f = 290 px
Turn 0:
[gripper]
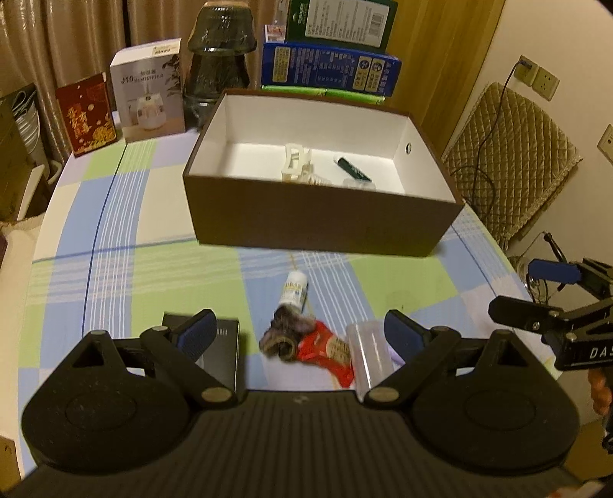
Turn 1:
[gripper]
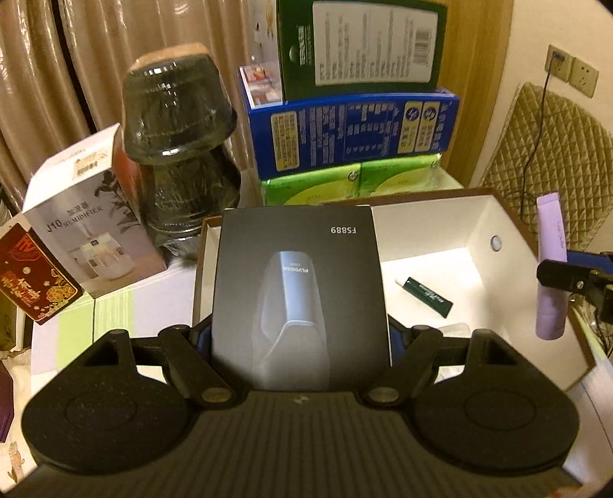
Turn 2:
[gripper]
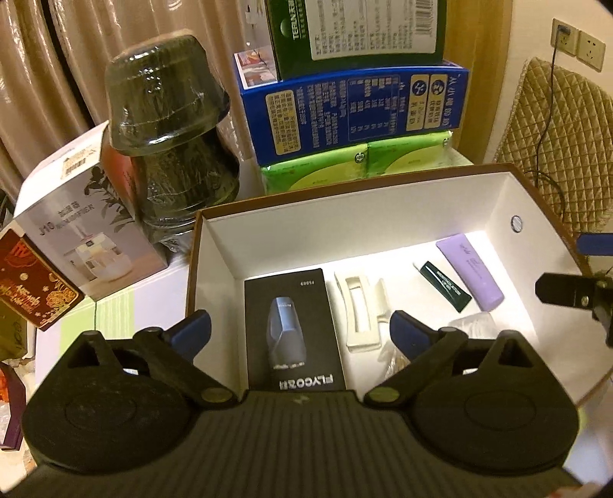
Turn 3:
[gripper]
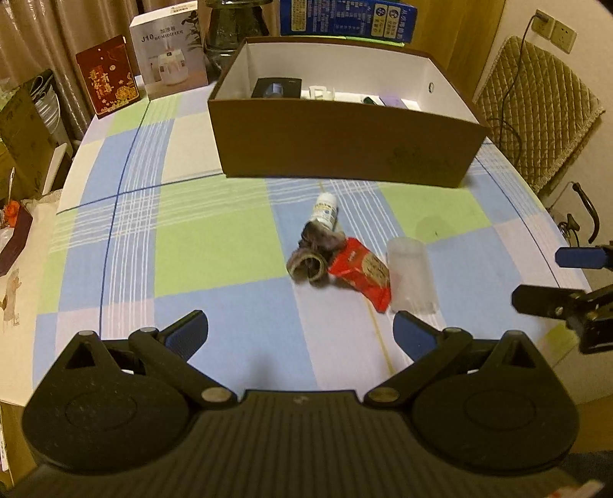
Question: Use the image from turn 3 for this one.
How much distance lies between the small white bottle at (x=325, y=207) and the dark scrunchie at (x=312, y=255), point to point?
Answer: Around 8.0 cm, point to point.

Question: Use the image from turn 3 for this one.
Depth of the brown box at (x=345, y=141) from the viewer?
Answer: It's roughly 32.1 cm from the lens.

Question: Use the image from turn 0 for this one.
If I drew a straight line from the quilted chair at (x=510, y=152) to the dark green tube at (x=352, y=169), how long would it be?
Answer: Close to 65.0 cm.

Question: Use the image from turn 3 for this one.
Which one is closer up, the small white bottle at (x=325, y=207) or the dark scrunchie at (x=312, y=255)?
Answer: The dark scrunchie is closer to the camera.

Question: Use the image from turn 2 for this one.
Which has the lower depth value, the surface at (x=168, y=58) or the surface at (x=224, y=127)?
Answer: I'd say the surface at (x=168, y=58).

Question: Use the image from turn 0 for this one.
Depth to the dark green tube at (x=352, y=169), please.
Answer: That's 49.9 cm.

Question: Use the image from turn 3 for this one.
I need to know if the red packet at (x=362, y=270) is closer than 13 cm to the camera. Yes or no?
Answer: no

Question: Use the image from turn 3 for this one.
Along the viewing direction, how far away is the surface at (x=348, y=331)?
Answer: 26.5 cm, roughly.

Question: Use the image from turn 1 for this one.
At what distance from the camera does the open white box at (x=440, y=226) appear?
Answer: About 32.9 cm.

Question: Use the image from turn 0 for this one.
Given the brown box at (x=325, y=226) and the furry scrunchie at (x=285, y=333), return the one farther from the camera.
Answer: It's the brown box.

